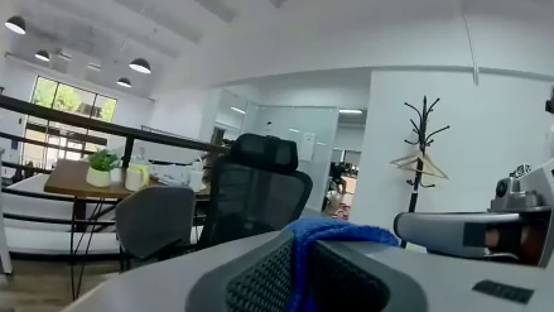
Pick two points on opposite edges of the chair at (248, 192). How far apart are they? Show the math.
True size ~ 49.4 cm
Opposite edges: (210, 186), (305, 203)
Size in the image = sqrt((305 - 210)**2 + (203 - 186)**2) = 97 px
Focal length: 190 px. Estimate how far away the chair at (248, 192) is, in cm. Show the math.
Depth = focal length * true size / size in the image = 190 * 49.4 / 97 = 96.8 cm
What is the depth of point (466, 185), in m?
1.288
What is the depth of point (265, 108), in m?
5.393
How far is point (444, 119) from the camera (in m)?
1.472
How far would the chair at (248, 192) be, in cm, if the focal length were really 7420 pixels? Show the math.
Depth = focal length * true size / size in the image = 7420 * 49.4 / 97 = 3778.8 cm
